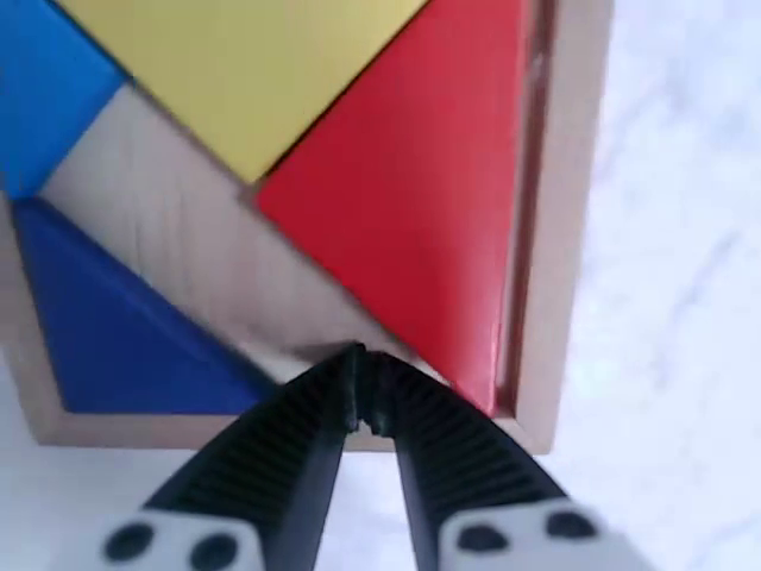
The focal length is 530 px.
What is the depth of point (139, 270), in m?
0.118
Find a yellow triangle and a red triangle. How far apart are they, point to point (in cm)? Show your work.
Yellow triangle: pixel (246, 70), depth: about 9.6 cm
Red triangle: pixel (395, 193), depth: about 10.4 cm
Gap in the image plane: about 3.3 cm
Depth gap = 10.4 - 9.6 = 0.8 cm
Distance = sqrt(gap in the image plane^2 + depth gap^2) = sqrt(3.3^2 + 0.8^2) = 3.4 cm
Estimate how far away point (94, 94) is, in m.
0.102
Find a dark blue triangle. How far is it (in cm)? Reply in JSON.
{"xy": [127, 353], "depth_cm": 12.0}
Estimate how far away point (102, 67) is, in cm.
9.9
